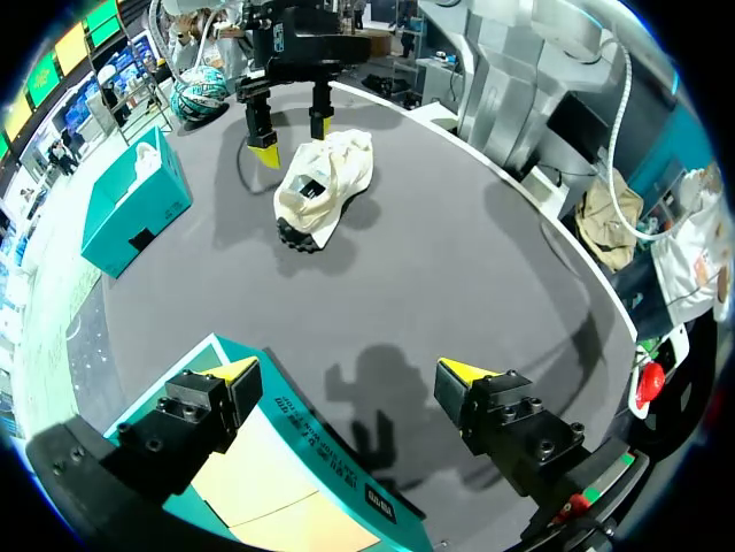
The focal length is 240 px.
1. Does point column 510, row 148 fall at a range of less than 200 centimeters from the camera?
Yes
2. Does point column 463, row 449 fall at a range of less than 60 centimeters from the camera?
Yes
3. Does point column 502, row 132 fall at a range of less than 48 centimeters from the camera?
No
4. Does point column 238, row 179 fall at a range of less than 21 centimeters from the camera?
No
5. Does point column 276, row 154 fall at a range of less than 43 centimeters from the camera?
Yes
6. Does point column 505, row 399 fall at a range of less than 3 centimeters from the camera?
No
